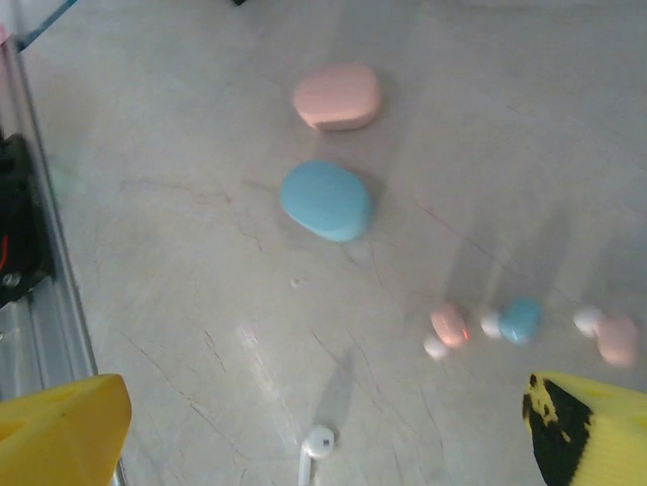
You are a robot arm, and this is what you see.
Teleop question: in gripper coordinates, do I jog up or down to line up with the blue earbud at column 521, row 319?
Down.
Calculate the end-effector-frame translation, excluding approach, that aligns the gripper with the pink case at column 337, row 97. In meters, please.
0.009 m right; 0.044 m up.
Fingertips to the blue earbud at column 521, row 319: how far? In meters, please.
Approximately 0.135 m.
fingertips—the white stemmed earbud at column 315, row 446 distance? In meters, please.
Approximately 0.139 m.
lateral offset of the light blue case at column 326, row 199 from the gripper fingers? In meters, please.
0.002 m right.
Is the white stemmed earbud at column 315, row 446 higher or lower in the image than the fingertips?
Lower.
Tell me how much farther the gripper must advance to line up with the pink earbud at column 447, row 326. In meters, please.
Approximately 0.091 m.
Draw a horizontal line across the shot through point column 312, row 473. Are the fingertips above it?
Yes.
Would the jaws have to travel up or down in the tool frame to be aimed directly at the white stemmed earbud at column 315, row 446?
Down.
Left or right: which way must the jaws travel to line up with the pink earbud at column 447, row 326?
Right.
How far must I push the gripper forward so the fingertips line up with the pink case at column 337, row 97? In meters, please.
Approximately 0.206 m.
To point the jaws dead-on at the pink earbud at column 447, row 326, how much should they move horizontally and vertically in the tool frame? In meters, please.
0.062 m right; 0.051 m down.
